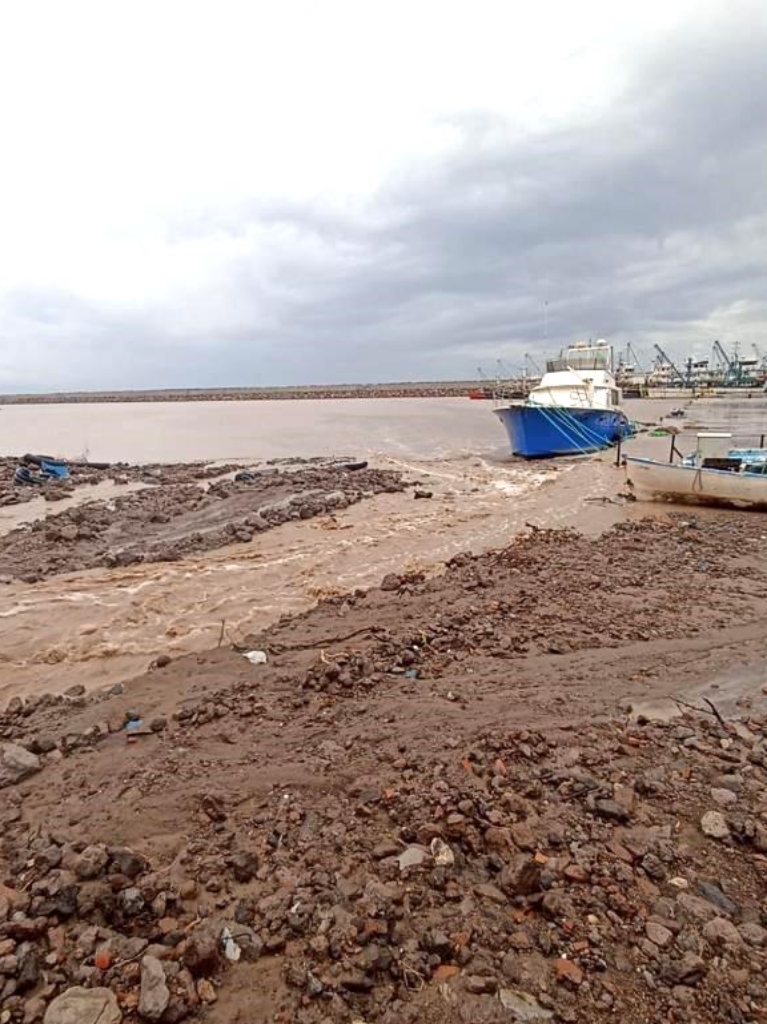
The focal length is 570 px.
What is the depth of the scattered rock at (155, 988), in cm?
291.3
